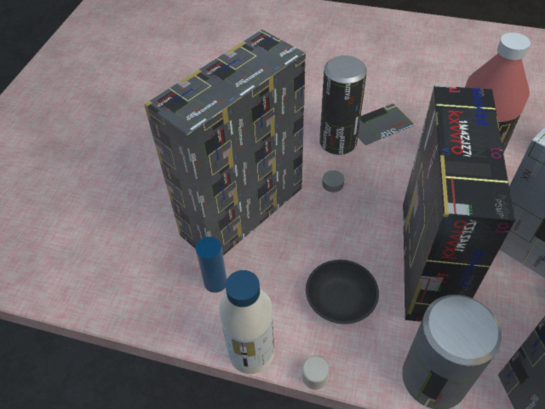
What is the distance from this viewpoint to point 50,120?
0.823 metres

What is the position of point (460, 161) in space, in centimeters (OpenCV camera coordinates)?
(16.8, -3.8, 48.9)

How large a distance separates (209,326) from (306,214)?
19.2cm

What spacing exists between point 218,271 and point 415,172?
0.250m

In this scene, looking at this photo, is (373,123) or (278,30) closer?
(373,123)

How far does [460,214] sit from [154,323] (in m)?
0.352

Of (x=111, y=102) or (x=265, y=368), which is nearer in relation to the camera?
(x=265, y=368)

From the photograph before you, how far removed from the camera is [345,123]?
0.712m

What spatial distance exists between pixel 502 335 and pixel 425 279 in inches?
5.32

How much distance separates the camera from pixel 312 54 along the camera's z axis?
0.907m

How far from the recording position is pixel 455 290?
21.49 inches

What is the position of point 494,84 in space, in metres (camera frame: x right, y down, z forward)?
(0.244, -0.131, 0.601)

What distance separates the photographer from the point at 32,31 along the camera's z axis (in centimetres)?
222.9

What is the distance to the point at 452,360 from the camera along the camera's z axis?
45.6 centimetres

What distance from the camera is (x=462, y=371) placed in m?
0.463

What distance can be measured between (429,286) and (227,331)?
0.672 ft

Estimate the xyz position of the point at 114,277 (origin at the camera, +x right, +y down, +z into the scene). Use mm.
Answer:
(-188, 87, 651)

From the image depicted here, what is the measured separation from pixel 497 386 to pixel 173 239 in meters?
0.401

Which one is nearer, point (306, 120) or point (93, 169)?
point (93, 169)

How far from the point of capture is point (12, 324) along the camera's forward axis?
142.2cm

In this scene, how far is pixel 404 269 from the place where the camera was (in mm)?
647

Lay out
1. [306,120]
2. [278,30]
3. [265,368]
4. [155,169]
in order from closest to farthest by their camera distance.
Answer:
[265,368], [155,169], [306,120], [278,30]

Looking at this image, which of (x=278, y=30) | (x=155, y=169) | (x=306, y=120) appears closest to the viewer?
(x=155, y=169)
